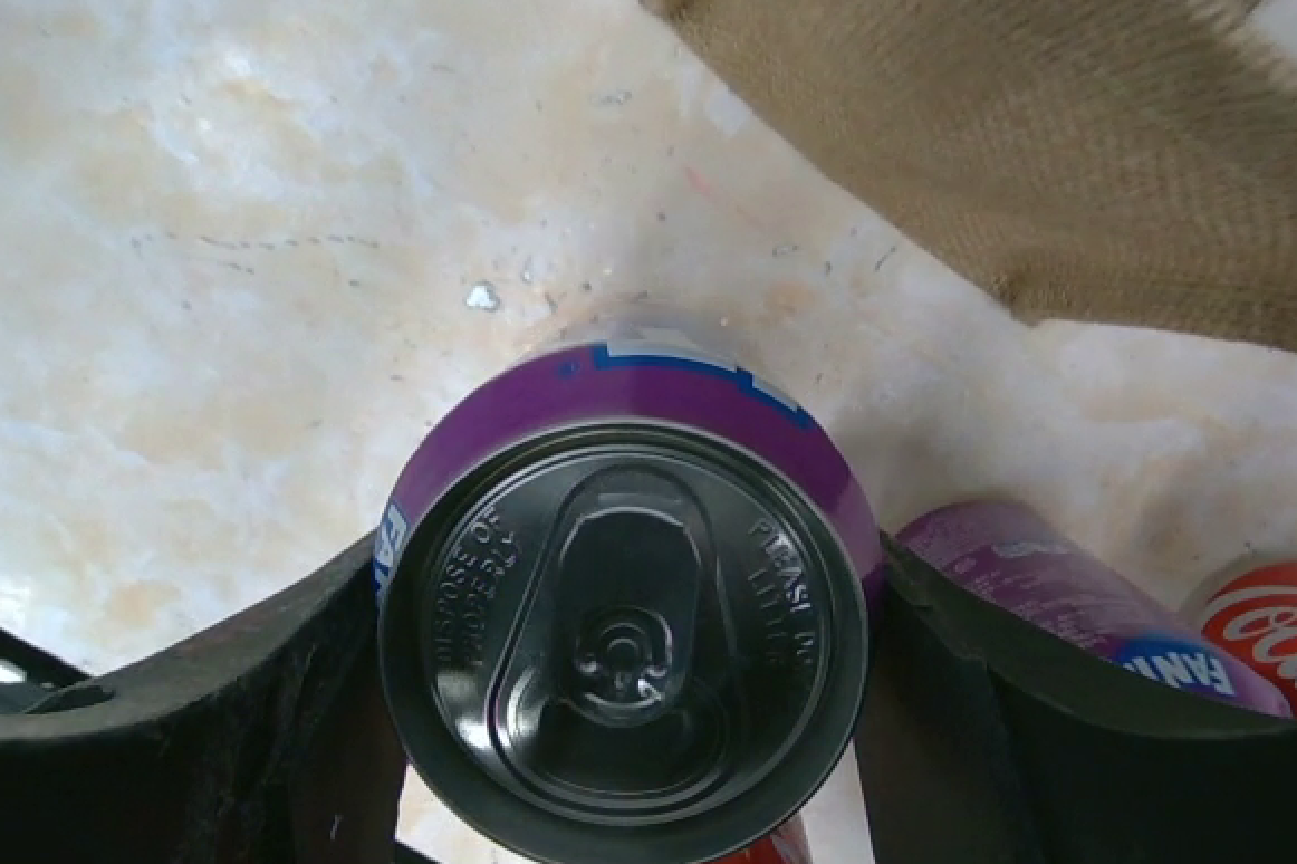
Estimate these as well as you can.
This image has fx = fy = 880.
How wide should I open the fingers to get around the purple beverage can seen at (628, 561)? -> 2.6 inches
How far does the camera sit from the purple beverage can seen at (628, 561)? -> 4.0 inches
